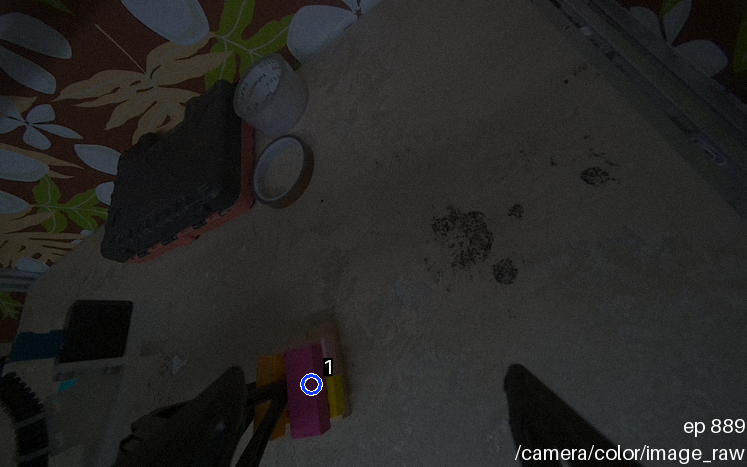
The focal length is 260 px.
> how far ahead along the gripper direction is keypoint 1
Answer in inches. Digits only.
2.9
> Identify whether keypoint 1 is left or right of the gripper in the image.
left
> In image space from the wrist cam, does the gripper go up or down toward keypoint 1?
down
